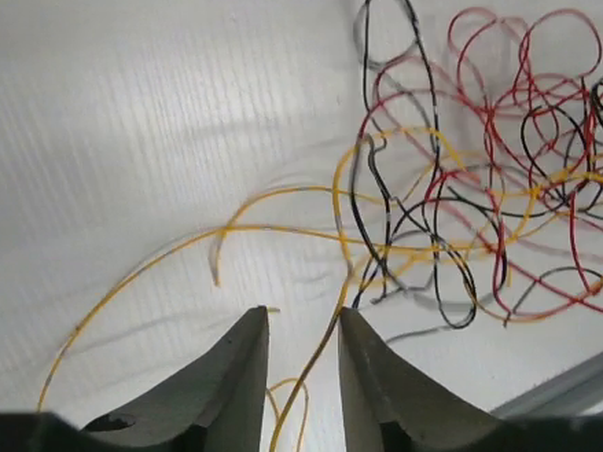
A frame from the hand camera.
The distance between the lens and the spot at pixel 287,396 is 11 in.
The depth at the spot at pixel 562,14 is 12 in.
Seen from the camera, the spot at pixel 574,184 lies further off than the spot at pixel 453,96 by about 2 in.
From the lens, the spot at pixel 488,289 is about 12 in away.
From the lens, the spot at pixel 113,228 is about 9 in away.
The z-distance from the camera to the spot at pixel 246,118 is 9 in.
